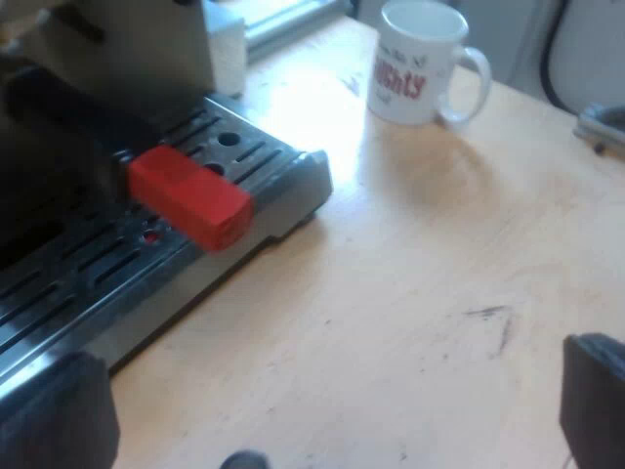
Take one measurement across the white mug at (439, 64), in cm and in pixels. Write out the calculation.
True span ≈ 10.6 cm
Edge pixels: (374, 58), (489, 69)
Span in the image = √((489 - 374)² + (69 - 58)²) = 116 px
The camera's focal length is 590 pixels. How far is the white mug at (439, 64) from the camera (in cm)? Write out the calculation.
Depth = focal length × true span / span in the image = 590 × 10.6 / 116 = 53.9 cm
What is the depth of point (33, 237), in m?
0.369
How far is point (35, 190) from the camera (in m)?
0.394
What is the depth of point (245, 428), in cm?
35.1
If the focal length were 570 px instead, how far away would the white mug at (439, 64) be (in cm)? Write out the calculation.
Depth = focal length × true span / span in the image = 570 × 10.6 / 116 = 52.1 cm
